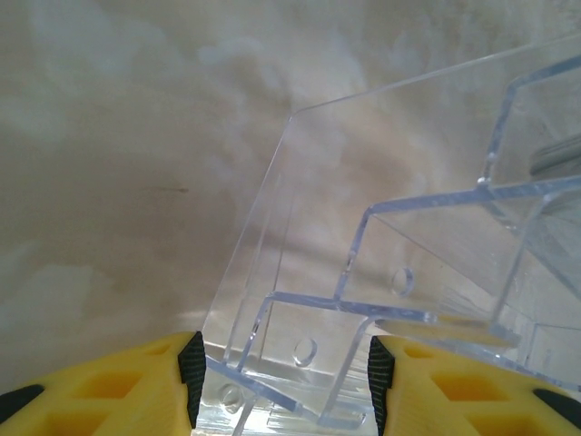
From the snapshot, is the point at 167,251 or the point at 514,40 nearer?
the point at 167,251

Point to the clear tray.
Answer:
[265,212]

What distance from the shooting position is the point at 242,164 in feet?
0.354

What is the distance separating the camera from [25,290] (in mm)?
80

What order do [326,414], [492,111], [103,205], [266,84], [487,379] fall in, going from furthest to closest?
[492,111] > [326,414] > [266,84] > [103,205] > [487,379]

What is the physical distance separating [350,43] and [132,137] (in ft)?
0.277

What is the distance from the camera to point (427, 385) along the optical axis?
64mm

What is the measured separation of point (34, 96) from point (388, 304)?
0.138 meters

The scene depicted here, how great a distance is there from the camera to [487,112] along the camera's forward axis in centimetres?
18.5

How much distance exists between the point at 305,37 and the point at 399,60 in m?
0.048

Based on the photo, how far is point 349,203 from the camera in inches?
5.28

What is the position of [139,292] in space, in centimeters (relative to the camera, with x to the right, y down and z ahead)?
(-3.8, 1.9, 9.4)

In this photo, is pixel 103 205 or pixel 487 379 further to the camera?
pixel 103 205

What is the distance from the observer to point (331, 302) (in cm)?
13.3

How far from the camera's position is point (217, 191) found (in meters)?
0.104

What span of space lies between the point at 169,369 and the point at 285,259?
0.057 m

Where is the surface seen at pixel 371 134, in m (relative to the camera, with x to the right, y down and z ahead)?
(0.034, -0.033, 0.137)

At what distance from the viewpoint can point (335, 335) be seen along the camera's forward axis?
0.136 meters
